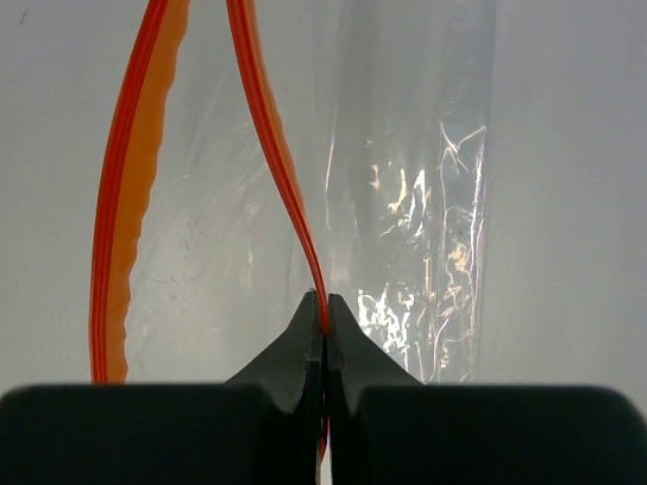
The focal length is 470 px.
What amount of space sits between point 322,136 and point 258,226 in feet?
0.204

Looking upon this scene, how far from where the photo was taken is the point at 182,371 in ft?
0.958

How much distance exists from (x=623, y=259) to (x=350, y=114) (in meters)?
0.179

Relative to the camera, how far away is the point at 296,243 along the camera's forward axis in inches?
10.57

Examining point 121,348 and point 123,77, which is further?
point 121,348

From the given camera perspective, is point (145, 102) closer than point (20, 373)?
Yes

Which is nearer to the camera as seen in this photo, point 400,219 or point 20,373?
point 400,219

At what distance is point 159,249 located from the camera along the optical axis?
0.271 metres

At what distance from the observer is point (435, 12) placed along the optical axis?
235 mm

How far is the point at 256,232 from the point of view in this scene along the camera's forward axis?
0.877 feet

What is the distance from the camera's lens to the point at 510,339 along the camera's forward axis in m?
0.281

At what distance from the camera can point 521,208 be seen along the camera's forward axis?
26.0 centimetres

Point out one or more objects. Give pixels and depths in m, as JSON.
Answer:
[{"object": "zip-top bag", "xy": [419, 227], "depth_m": 0.264}, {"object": "zipper", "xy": [282, 180], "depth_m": 0.260}]

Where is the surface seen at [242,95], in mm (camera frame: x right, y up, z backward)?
(-43, 78, -248)

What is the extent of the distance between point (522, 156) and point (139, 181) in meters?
0.212

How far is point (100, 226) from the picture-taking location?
0.269 m

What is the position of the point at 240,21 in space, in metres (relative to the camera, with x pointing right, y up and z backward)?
(-0.042, 0.113, -0.239)

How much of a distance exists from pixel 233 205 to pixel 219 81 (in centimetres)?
6.7
